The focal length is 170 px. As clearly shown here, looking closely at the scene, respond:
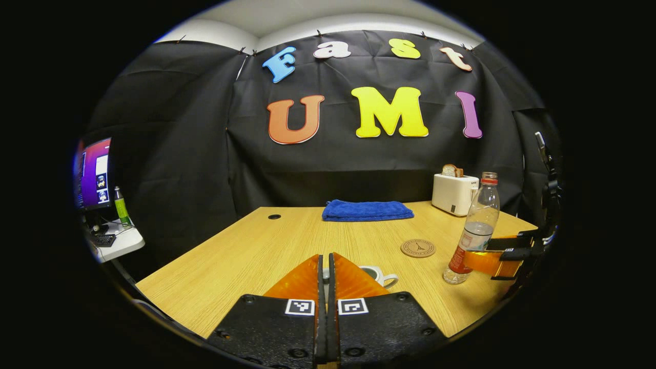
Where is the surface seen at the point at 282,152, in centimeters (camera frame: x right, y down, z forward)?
(-21.3, -18.0, 72.4)

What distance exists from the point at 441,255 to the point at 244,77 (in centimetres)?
134.0

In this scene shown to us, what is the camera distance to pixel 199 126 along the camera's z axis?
1.843ft

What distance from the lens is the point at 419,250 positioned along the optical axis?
0.297m

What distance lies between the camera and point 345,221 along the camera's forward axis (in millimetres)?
537

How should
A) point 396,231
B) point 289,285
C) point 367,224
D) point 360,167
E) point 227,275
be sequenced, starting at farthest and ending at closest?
1. point 360,167
2. point 367,224
3. point 396,231
4. point 227,275
5. point 289,285

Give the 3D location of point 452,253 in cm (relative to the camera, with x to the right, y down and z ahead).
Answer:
(28.5, 17.4, 25.6)

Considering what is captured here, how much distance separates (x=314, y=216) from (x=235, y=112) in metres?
0.786

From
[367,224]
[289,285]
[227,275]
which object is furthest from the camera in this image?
[367,224]

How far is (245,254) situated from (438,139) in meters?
0.855

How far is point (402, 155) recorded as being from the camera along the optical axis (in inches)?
24.85

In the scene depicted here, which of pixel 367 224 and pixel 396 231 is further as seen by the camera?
pixel 367 224

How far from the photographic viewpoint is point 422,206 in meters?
0.614

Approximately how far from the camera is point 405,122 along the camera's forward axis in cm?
60.3

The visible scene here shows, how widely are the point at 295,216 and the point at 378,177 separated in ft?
1.280

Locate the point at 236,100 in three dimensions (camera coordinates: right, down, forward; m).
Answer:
(-0.547, -0.584, 0.720)

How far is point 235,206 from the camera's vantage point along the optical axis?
2.543ft

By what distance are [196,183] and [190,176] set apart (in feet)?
0.165

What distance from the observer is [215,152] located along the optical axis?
0.676 meters

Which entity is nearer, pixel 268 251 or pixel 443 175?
pixel 268 251

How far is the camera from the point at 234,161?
0.766 metres

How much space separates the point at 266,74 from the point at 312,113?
1.632 ft

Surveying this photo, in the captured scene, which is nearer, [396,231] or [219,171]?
[396,231]
